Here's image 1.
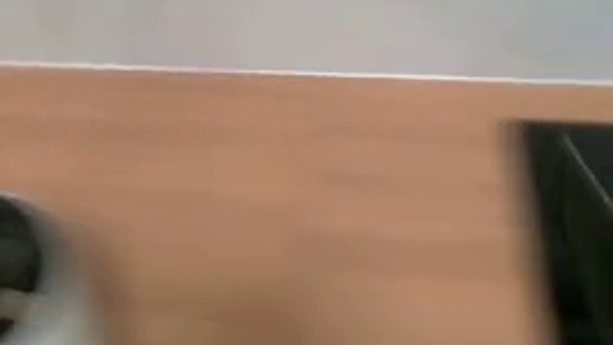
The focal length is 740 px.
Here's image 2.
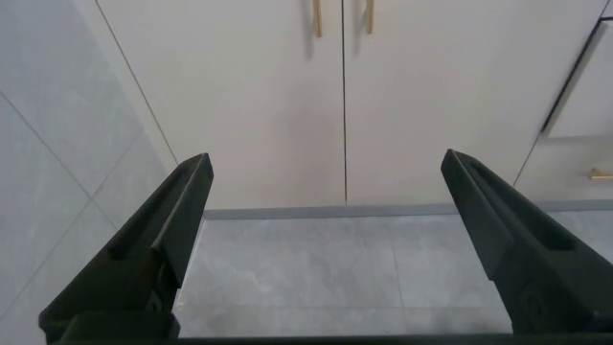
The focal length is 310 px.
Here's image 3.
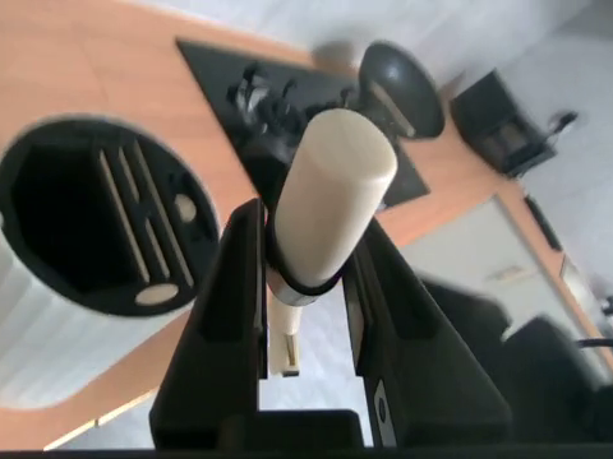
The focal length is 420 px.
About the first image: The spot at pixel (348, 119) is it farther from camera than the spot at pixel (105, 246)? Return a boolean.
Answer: true
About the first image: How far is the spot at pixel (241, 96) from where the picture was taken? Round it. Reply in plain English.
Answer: 0.84 m.
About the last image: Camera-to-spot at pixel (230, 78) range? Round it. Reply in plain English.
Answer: The camera is 0.81 m from the spot at pixel (230, 78).
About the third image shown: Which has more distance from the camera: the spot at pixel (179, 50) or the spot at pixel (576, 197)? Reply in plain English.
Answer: The spot at pixel (576, 197) is further.
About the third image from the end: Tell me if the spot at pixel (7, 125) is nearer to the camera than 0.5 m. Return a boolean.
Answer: false
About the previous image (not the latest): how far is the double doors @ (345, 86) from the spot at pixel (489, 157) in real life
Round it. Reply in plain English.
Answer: Best guess: 0.38 m.
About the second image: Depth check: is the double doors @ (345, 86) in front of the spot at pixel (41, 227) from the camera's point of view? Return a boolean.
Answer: false
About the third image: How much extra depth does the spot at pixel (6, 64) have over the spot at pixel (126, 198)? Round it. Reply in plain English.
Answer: About 0.20 m further away.
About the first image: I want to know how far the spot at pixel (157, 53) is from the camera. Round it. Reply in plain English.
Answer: I'd say 0.87 m.
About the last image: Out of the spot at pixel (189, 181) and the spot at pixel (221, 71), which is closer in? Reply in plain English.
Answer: the spot at pixel (189, 181)
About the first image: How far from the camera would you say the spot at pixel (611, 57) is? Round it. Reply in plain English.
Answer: The camera is 0.82 m from the spot at pixel (611, 57).
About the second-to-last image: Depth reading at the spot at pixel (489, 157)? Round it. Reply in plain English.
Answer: Somewhere near 0.71 m.
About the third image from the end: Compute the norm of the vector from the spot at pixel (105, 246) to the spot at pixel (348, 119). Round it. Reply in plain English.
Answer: I'd say 0.29 m.
